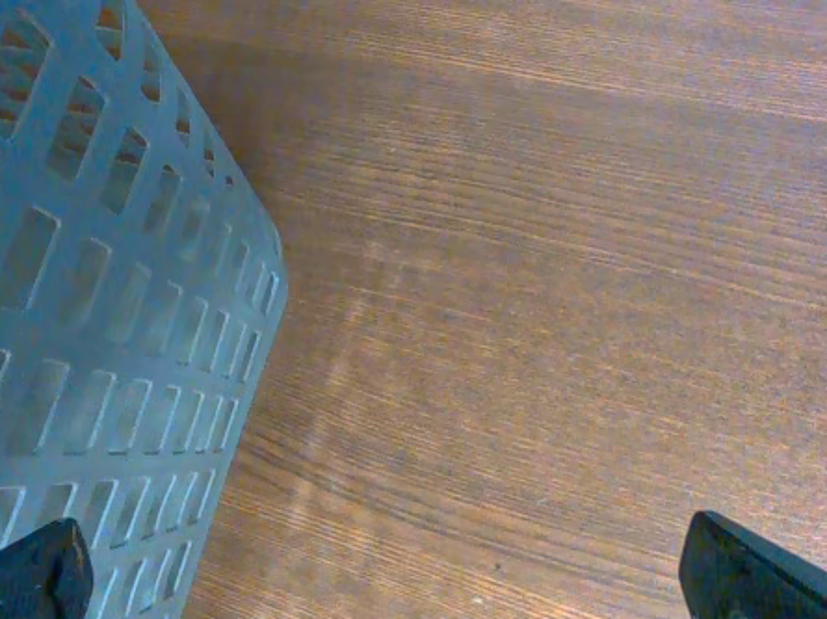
> how far is the grey slotted basket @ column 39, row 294 away from the gripper tips
121mm.
